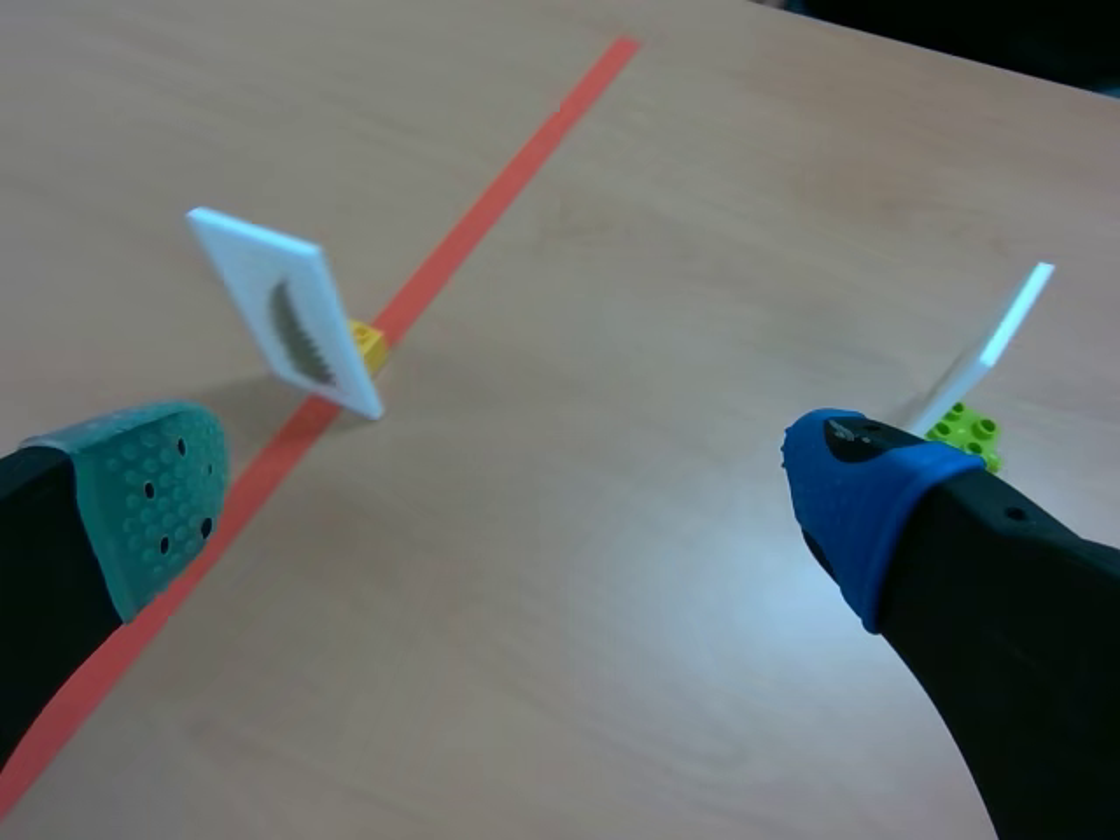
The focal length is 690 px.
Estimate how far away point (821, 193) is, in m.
0.446
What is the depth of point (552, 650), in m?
0.296
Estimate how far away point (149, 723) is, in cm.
27.7
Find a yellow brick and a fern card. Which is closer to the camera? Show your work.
Yellow brick: at (378, 350), depth ≈ 36.4 cm
Fern card: at (273, 272), depth ≈ 27.9 cm
Comparison: 27.9 < 36.4
Answer: fern card
